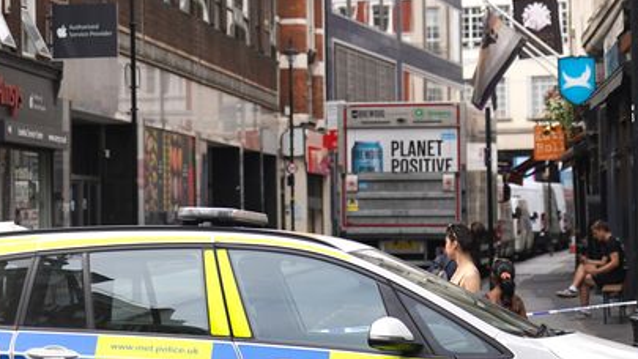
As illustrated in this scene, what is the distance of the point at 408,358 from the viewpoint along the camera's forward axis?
754cm

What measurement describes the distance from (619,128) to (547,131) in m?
18.7

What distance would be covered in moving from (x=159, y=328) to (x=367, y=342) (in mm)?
993

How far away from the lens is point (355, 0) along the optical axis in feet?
206

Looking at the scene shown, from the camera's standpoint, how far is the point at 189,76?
40.7m

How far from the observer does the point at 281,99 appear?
5482 centimetres

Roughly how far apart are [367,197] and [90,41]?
8426 millimetres

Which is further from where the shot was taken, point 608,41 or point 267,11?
point 267,11

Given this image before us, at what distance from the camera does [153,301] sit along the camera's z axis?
7825 mm

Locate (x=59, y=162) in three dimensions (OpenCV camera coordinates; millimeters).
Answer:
(-4913, -315, 30744)

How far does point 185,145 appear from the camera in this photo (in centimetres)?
4072

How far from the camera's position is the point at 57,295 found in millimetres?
7887

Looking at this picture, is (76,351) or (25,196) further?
(25,196)

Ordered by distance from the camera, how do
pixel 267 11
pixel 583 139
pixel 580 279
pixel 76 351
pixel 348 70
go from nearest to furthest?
pixel 76 351, pixel 580 279, pixel 583 139, pixel 267 11, pixel 348 70

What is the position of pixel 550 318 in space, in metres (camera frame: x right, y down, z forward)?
(3.60, 2.17, 25.80)

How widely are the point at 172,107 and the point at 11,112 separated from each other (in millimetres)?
12248

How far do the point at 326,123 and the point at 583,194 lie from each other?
1716 cm

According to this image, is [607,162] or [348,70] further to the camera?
[348,70]

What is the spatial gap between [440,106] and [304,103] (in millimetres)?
22561

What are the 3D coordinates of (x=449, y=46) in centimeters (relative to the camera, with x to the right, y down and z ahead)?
(608, -621, 7710)

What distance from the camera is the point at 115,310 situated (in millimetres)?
7836

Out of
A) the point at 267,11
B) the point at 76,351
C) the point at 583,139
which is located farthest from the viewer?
the point at 267,11

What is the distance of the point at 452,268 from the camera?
1520cm
